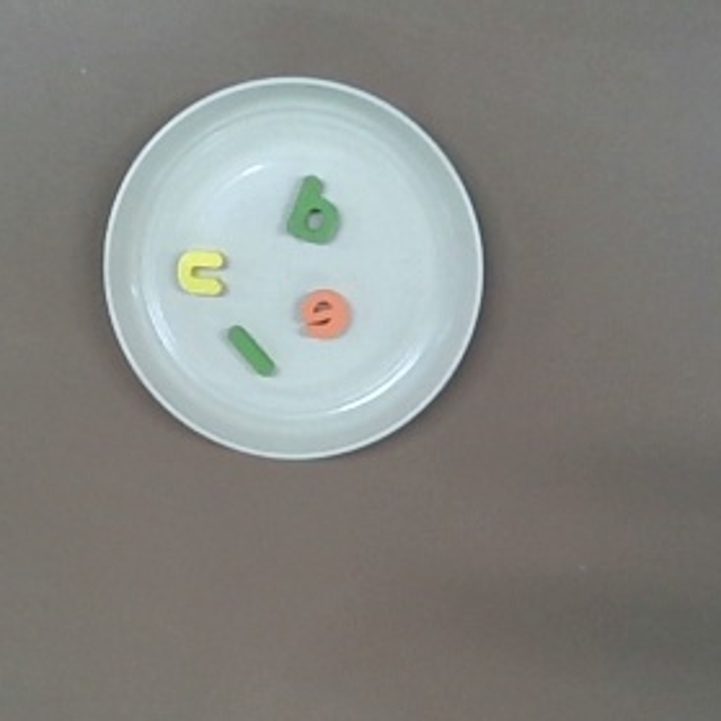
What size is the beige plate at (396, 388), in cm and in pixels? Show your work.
Actual span ≈ 20.0 cm
Edges: (293, 78), (293, 458)
Span in the image = 458 - 78 = 380 px
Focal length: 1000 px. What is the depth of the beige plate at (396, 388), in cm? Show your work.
Distance = focal length * actual span / span in the image = 1000 * 20.0 / 380 = 52.6 cm
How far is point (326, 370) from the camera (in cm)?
55.7
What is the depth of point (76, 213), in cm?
54.4
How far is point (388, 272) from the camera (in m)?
0.541
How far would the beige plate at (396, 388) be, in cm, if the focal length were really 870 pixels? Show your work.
Distance = focal length * actual span / span in the image = 870 * 20.0 / 380 = 45.8 cm
